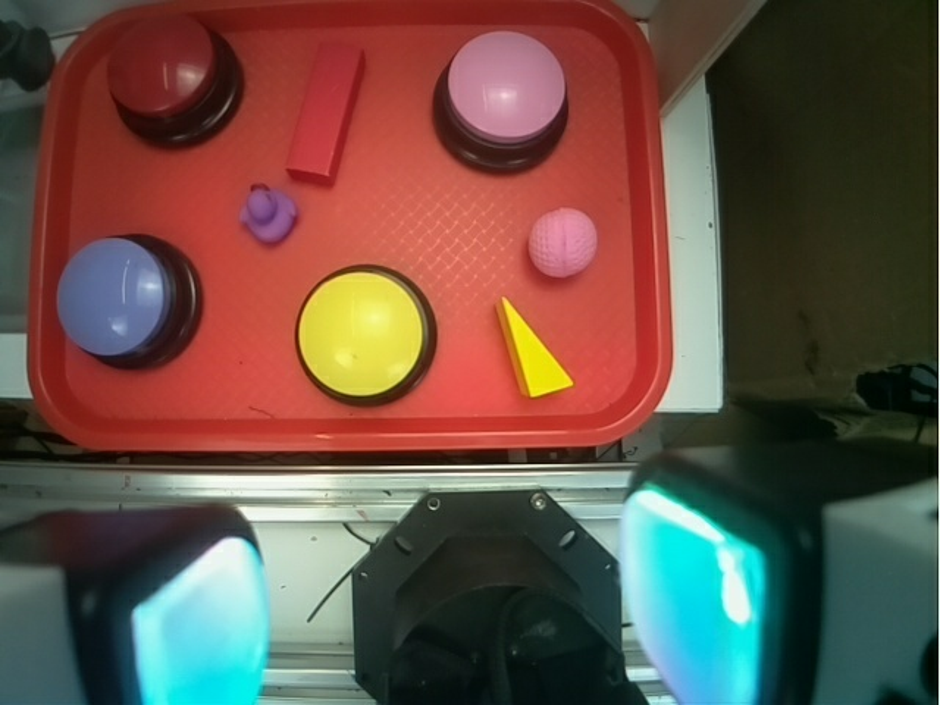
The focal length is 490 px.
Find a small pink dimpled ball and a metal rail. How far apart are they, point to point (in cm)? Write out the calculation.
Small pink dimpled ball: pixel (563, 243), depth ≈ 27.6 cm
Metal rail: pixel (337, 483), depth ≈ 30.1 cm
Gap across the image ≈ 19.7 cm
Depth gap = 30.1 - 27.6 = 2.5 cm
Total distance = √(gap across the image² + depth gap²) = √(19.7² + 2.5²) = 19.9 cm
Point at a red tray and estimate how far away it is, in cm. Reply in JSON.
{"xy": [425, 428], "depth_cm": 29.9}
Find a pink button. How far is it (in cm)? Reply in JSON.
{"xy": [505, 97], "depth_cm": 27.9}
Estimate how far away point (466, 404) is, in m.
0.31
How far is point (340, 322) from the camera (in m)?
0.27
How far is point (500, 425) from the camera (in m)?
0.30
